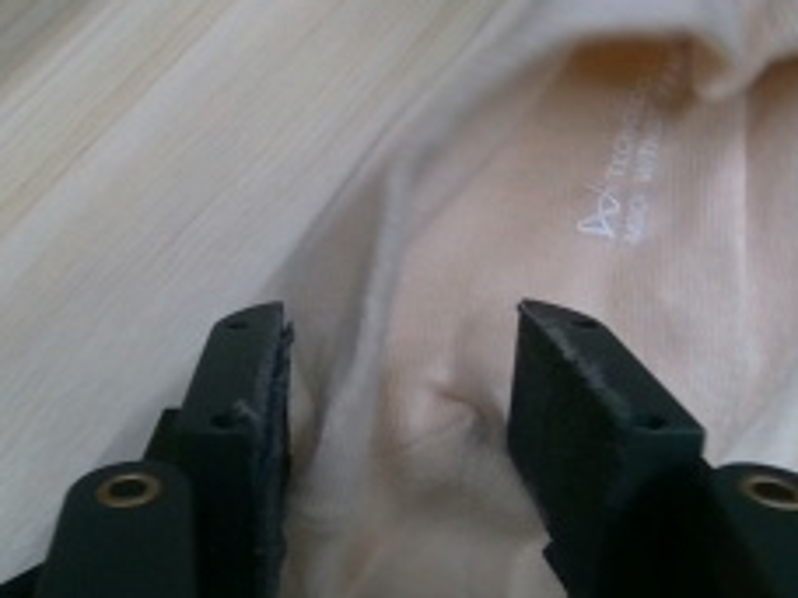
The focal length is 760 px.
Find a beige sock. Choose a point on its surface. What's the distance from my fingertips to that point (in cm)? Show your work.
Where the fingertips would meet: at (400, 368), depth: about 11.4 cm
Beige sock: at (628, 169), depth: about 13.5 cm
Forward = object depth - fingertip depth = 13.5 - 11.4 = 2.1 cm
Right of the fingertips: about 4.2 cm
Down from the fingertips: about -3.4 cm
Distance = sqrt(forward^2 + right^2 + down^2) = sqrt(2.1^2 + 4.2^2 + (-3.4)^2) = 5.8 cm
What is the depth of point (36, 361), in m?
0.124
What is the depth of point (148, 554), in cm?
6.0
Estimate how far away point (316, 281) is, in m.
0.117
